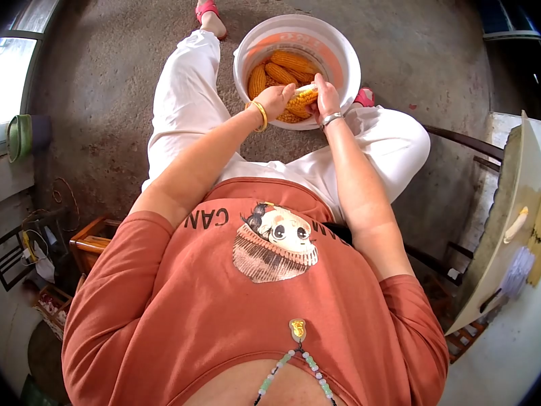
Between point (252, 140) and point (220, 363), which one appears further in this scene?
point (252, 140)

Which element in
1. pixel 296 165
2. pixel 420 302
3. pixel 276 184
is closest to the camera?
pixel 420 302

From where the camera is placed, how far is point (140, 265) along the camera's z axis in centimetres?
17.0

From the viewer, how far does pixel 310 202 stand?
0.34 m

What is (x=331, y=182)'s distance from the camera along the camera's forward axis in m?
0.41

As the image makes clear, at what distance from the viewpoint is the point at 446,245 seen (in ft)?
3.69

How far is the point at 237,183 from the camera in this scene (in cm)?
32.3

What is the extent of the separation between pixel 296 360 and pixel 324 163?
1.258ft

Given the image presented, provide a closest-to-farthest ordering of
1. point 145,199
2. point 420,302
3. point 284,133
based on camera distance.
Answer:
point 420,302, point 145,199, point 284,133

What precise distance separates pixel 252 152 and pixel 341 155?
500 mm

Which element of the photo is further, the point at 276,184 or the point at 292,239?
the point at 276,184

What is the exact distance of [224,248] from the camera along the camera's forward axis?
20.0cm

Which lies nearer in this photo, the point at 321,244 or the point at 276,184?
the point at 321,244

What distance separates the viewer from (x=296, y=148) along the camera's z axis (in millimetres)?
814

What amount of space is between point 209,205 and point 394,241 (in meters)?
0.28

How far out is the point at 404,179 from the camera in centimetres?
37.0

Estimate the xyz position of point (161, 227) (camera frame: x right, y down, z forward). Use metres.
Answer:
(-0.135, 0.030, 0.232)

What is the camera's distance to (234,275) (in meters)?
0.18

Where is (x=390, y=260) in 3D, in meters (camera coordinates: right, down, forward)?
(0.173, 0.083, 0.257)

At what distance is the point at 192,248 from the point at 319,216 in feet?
0.72

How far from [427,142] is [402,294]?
13.38 inches

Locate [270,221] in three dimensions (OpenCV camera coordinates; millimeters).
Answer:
(0, 22, 247)

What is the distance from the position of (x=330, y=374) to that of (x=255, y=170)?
31.8 cm
